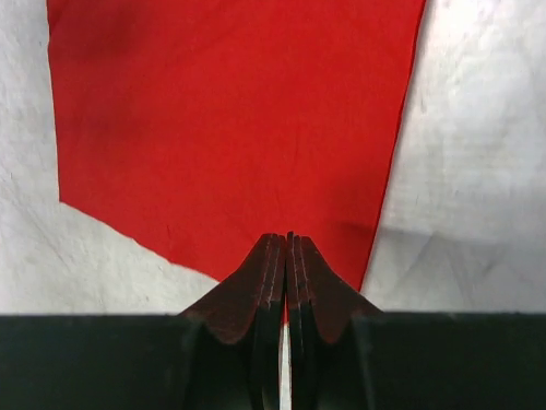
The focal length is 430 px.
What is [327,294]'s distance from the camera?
9.0 cm

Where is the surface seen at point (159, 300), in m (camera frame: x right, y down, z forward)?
(-0.064, 0.054, 0.249)

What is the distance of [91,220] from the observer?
268 millimetres

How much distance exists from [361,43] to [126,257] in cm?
18.4

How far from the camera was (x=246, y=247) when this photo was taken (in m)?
0.200

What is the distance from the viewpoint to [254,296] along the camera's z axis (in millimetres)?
89

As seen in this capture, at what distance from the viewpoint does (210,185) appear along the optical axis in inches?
7.97

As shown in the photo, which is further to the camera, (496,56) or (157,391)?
(496,56)

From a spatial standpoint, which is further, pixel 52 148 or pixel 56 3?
pixel 52 148

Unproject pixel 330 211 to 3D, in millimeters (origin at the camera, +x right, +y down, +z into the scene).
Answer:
(23, 3, 170)

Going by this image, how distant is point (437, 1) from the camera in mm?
130

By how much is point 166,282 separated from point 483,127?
0.180 meters

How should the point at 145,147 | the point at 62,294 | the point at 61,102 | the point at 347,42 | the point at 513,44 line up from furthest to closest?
the point at 62,294
the point at 61,102
the point at 145,147
the point at 347,42
the point at 513,44

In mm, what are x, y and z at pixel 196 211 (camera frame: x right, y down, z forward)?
(-37, 3, 212)

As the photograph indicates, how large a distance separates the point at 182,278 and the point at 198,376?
0.202 metres

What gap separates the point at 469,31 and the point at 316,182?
75mm

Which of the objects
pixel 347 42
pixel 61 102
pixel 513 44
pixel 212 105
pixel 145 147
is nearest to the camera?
pixel 513 44

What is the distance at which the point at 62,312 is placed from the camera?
318mm

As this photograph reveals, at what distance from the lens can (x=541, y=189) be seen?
0.420ft

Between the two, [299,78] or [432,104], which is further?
[299,78]

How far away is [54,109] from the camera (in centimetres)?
26.1

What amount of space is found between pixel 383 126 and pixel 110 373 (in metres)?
0.134

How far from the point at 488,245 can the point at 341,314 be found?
86 millimetres
